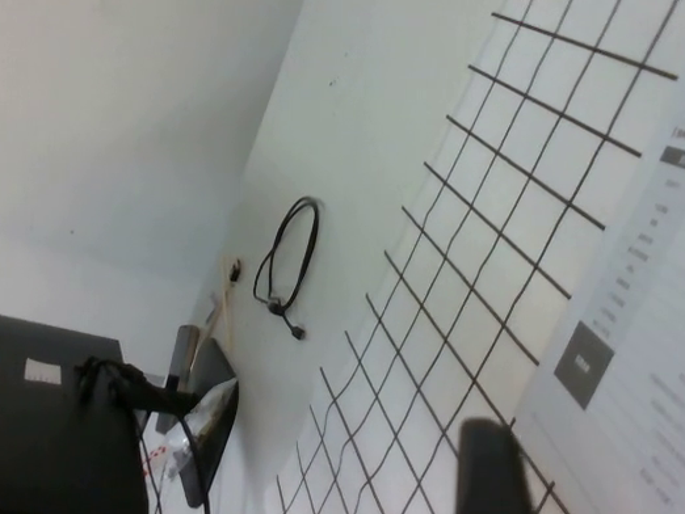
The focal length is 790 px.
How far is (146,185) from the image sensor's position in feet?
4.800

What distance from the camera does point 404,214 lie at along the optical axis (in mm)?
648

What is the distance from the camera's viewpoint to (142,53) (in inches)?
52.05

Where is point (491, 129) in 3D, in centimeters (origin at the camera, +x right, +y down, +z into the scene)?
(10.4, -9.0, 56.0)

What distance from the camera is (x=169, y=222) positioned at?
151.5 centimetres

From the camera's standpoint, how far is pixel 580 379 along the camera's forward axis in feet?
1.280

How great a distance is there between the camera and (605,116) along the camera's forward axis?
1.471 ft

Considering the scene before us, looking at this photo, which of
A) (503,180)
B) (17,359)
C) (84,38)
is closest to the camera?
(503,180)

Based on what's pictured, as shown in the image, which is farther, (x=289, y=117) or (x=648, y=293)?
(x=289, y=117)

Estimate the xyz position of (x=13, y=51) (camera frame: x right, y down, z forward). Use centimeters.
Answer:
(-52.6, -32.9, 128.7)

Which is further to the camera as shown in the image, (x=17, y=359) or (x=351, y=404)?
(x=17, y=359)

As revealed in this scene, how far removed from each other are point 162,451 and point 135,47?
662 mm

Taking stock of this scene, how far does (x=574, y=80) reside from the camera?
48.6cm

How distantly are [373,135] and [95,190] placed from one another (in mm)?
841

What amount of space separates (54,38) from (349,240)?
79.0 cm

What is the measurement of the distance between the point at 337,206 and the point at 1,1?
76.8 cm

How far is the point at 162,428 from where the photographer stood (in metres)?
1.129
